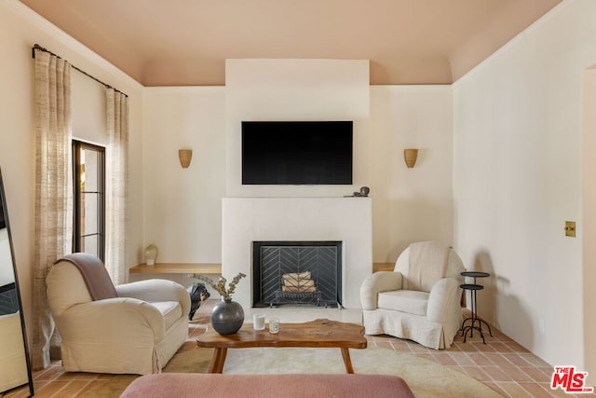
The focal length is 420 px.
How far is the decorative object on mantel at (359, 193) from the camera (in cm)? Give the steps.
Edges: (344, 196), (368, 196)
Actual size ≈ 29.6 cm
Size in the image = 368 − 344 = 24 px
Depth = focal length × actual size / size in the image = 420 × 29.6 / 24 = 518.0 cm
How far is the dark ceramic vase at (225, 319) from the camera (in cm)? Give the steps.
Edges: (227, 300), (227, 335)
Actual size ≈ 25.1 cm
Size in the image = 335 − 300 = 35 px
Depth = focal length × actual size / size in the image = 420 × 25.1 / 35 = 301.2 cm
